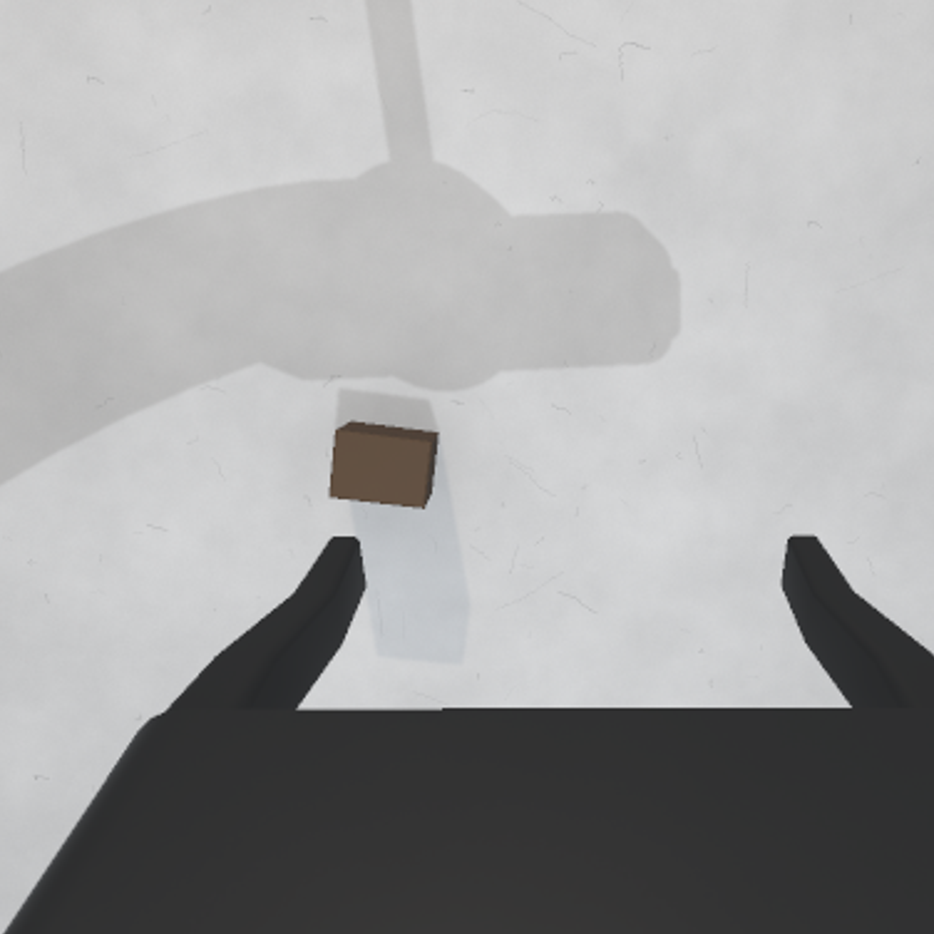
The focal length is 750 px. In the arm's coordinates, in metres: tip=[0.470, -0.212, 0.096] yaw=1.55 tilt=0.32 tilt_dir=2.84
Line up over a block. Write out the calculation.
Block: pixel (383, 465)
Going straight down, the gripper lands at: (543, 472)
Gap right in the picture ≈ -0.064 m
Gap up in the picture ≈ 0.010 m
Picture right, in the arm's axes = (cos(yaw), sin(yaw)) = (cos(1.55), sin(1.55)) = (0.021, 1.000)
Picture up, in the arm's axes = (-sin(yaw), cos(yaw)) = (-1.000, 0.021)
Move = gap right · picture right + gap up · picture up = -0.064 · (0.021, 1.000) + 0.010 · (-1.000, 0.021) = (-0.011, -0.064) m
Target = tip + move = (0.470, -0.212) + (-0.011, -0.064) = (0.459, -0.276) m
Length of the move = √((-0.011)² + (-0.064)²) = 0.065 m
Lined up before the move (within 0.02 m)? 0.065 ≥ 0.02, so no
